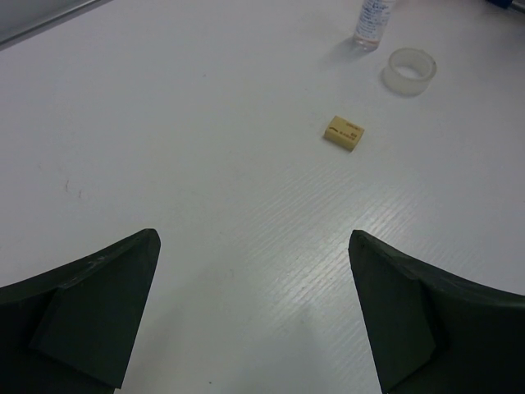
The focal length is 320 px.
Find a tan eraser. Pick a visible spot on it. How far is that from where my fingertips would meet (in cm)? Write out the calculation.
Where the fingertips would meet: at (252, 236), depth ≈ 14.9 cm
Tan eraser: at (343, 133), depth ≈ 30.4 cm
Forward = object depth - fingertip depth = 30.4 - 14.9 = 15.5 cm
Right of the fingertips ≈ 8.0 cm
Down from the fingertips ≈ -8.1 cm
Distance = sqrt(forward^2 + right^2 + down^2) = sqrt(15.5^2 + 8.0^2 + (-8.1)^2) = 19.2 cm
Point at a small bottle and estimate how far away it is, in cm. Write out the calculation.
Pixel: (376, 11)
Edges: (359, 17), (385, 27)
Apparent size = sqrt((385 - 359)^2 + (27 - 17)^2) = 28 px
Real size ≈ 2.9 cm
Depth = focal length * real size / apparent size = 320 * 2.9 / 28 = 33.1 cm
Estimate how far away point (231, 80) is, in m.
0.346
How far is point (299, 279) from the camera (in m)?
0.258
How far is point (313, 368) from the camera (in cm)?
23.1
